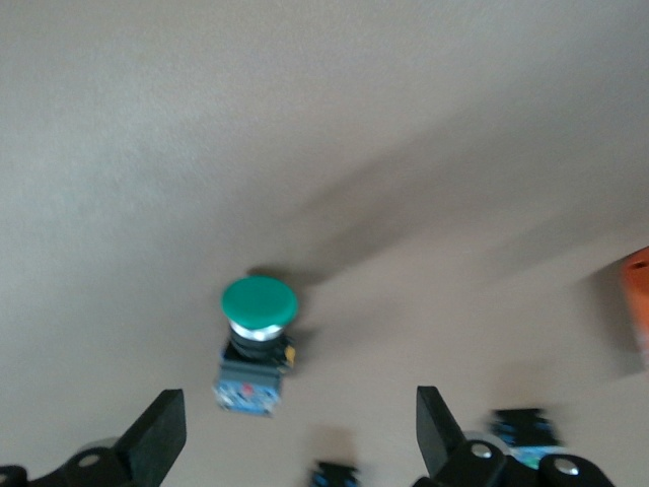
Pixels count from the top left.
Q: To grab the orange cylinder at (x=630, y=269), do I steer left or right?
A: right
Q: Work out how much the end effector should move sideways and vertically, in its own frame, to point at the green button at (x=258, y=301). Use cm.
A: left by 2.5cm, up by 3.2cm
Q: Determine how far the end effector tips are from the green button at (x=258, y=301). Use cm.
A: 5.6cm
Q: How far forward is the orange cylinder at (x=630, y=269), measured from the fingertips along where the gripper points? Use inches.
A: 1.5in
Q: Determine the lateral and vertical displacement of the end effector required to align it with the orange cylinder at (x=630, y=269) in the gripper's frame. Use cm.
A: right by 16.4cm, up by 4.8cm
